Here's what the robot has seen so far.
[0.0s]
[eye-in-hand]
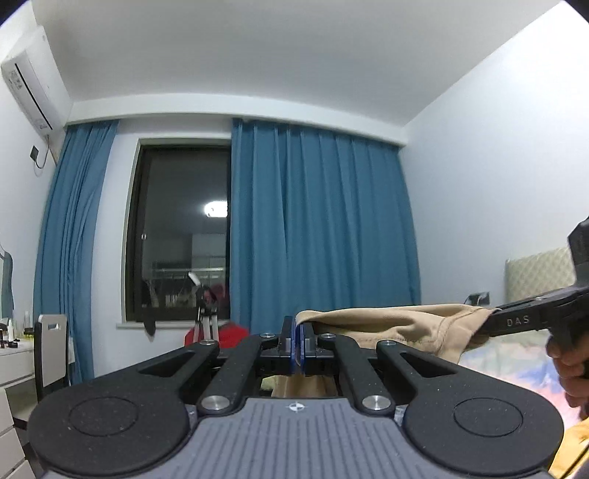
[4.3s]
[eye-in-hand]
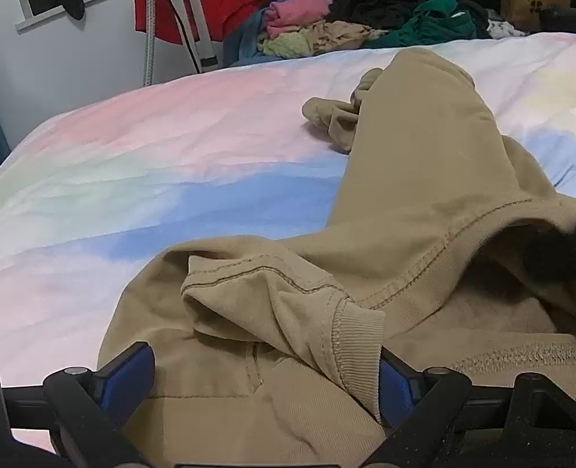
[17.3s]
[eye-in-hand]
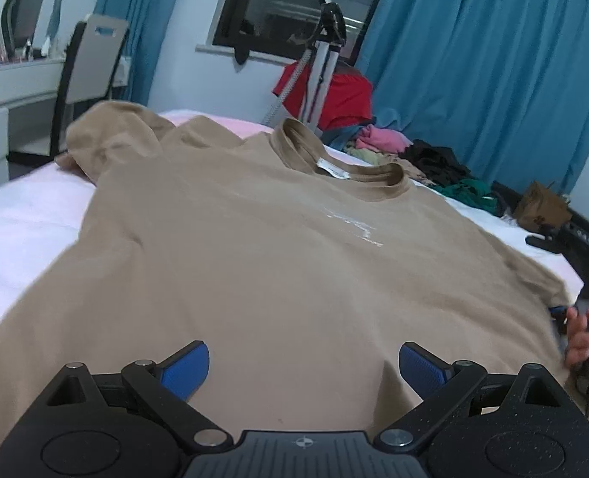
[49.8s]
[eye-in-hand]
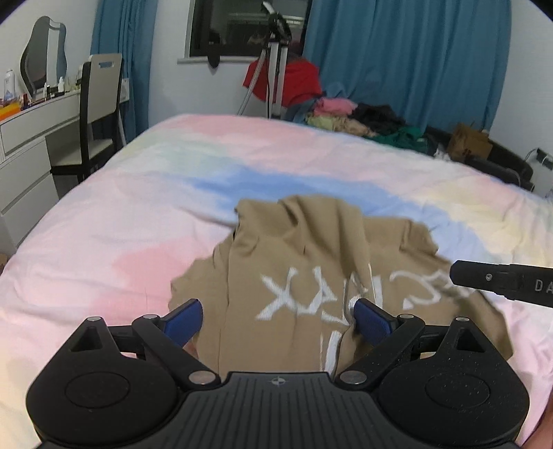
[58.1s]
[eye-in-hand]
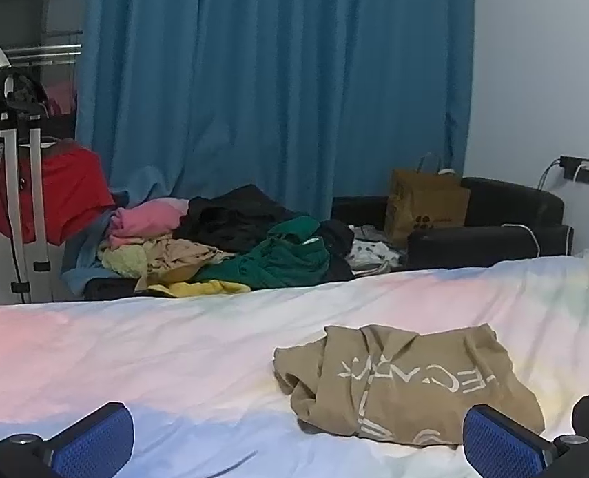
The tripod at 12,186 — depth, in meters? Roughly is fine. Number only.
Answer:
1.2
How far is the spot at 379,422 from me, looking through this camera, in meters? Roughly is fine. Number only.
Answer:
0.5
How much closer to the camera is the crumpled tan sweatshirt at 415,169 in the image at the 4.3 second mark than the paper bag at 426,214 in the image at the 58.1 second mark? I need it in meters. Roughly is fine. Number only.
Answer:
1.6
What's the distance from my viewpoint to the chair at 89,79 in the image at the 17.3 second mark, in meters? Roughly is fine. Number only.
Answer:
0.9
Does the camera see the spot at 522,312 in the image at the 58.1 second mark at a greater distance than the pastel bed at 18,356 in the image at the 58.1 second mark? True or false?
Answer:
true
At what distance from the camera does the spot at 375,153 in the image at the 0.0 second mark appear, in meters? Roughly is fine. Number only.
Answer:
2.4
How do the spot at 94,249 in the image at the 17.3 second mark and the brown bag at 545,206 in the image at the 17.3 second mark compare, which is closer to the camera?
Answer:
spot at 94,249 in the image at the 17.3 second mark
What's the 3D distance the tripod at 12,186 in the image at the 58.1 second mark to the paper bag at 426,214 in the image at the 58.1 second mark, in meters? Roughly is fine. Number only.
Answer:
1.4
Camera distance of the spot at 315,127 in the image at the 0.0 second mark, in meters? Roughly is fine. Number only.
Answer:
2.2
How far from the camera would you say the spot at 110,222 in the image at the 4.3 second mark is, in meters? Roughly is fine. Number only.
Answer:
0.3
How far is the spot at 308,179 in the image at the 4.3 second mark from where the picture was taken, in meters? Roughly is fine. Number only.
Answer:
0.3
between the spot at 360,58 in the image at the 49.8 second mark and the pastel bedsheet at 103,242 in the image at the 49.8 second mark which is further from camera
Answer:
spot at 360,58 in the image at the 49.8 second mark
